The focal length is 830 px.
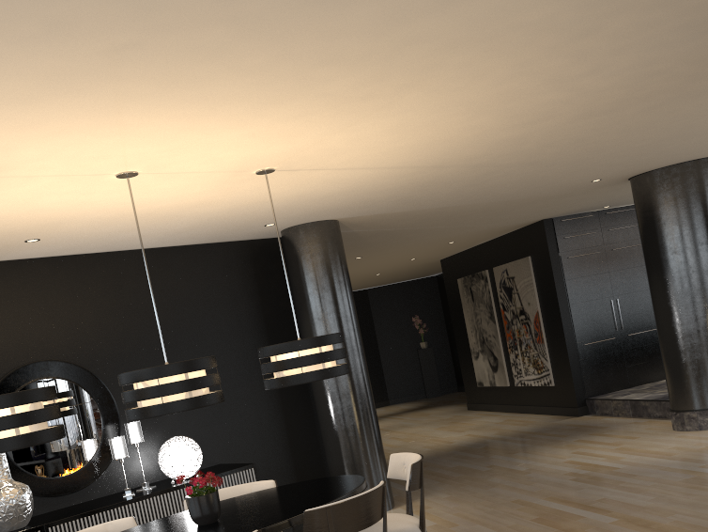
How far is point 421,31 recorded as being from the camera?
3373mm

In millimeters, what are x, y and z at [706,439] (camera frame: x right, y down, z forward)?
(3449, 1679, 7847)

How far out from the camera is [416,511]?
23.6 feet

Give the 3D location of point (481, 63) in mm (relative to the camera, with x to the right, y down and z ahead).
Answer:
(584, -915, 3927)

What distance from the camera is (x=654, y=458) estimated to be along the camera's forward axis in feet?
24.5

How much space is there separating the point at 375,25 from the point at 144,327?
4544mm

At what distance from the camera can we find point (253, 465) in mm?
6809

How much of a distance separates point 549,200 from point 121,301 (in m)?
4.92

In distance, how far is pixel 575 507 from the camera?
20.5ft

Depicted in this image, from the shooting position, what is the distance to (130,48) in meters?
3.00

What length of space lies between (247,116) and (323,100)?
37 cm

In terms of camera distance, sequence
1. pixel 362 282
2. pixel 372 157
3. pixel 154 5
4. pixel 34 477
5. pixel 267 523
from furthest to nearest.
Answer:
pixel 362 282 → pixel 34 477 → pixel 372 157 → pixel 267 523 → pixel 154 5

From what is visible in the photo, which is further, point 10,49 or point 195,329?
point 195,329

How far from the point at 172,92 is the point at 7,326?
369 centimetres

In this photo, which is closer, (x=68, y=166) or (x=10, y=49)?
(x=10, y=49)

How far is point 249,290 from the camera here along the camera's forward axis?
25.7ft

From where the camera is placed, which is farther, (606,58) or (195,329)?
(195,329)

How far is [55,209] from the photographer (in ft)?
17.0

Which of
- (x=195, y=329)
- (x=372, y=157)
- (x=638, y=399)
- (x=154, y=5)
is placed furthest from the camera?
(x=638, y=399)

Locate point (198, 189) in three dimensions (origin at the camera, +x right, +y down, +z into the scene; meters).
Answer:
(-0.98, -0.47, 5.40)

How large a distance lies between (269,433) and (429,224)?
318 cm

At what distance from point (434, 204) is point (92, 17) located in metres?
5.54

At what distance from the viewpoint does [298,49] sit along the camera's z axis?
331cm
